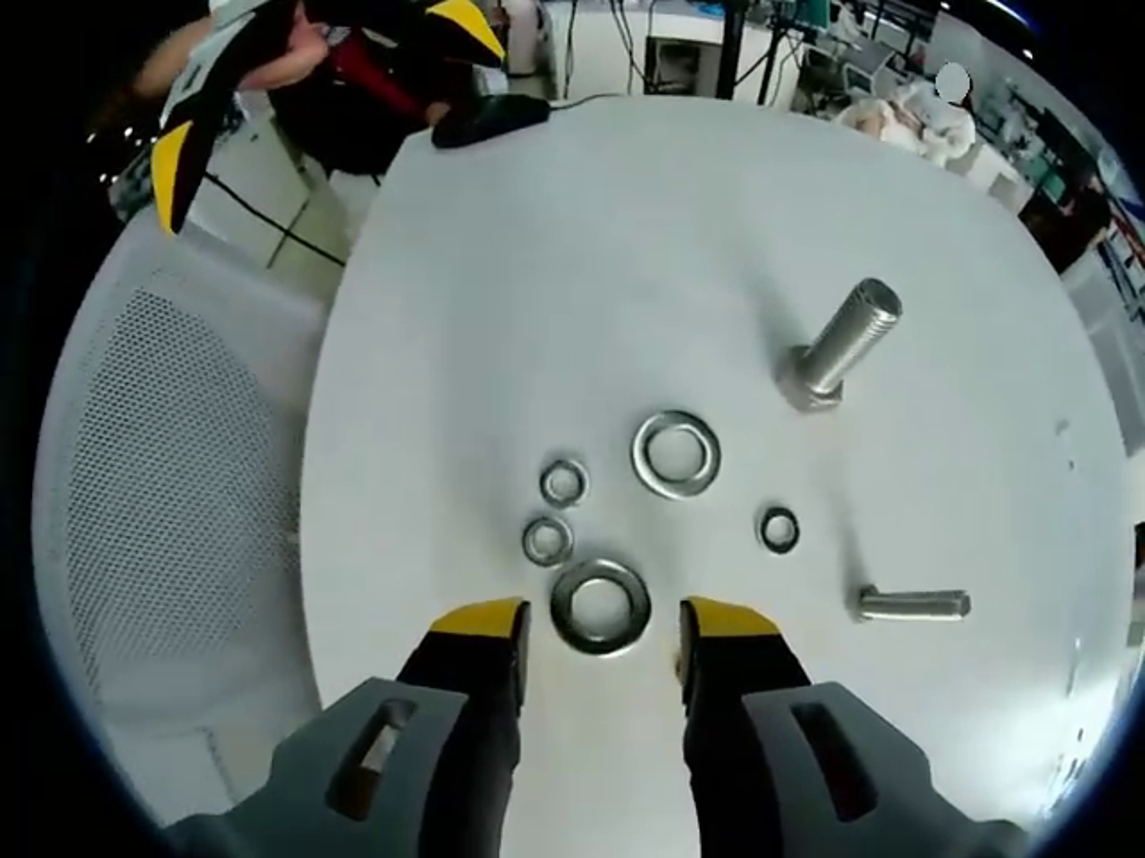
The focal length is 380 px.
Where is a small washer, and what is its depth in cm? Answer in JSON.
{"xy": [539, 553], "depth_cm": 13.9}
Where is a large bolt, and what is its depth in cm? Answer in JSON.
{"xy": [813, 374], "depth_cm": 13.5}
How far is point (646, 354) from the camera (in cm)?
16.6
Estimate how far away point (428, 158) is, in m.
0.254
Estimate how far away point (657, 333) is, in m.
0.170
